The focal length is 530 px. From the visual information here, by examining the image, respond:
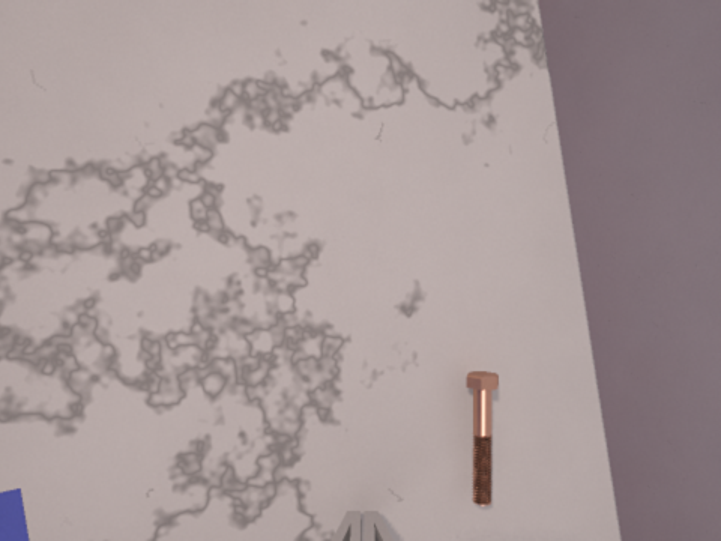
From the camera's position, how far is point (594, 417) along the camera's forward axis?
7.05 inches

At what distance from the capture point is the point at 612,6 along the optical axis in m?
0.37

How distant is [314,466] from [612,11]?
1.217 ft

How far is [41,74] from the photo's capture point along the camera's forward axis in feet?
0.45

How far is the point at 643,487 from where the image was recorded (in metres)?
0.43

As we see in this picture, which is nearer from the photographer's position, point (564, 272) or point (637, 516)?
point (564, 272)

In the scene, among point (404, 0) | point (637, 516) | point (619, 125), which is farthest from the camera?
point (637, 516)

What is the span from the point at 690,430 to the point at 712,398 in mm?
36

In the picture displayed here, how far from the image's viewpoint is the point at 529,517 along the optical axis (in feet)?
0.57

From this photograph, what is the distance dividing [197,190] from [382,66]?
6.6cm

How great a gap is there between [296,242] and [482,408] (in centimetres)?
7.5

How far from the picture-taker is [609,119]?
15.33 inches

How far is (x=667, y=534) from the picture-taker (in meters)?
0.41

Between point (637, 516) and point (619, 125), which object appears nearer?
point (619, 125)

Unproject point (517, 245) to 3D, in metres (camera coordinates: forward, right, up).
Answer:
(0.172, 0.051, 0.008)

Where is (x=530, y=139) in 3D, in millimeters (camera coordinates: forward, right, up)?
(172, 56, 43)

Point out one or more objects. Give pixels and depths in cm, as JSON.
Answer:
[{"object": "bolt", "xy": [482, 433], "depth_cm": 16.1}]

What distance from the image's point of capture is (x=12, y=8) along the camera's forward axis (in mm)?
136
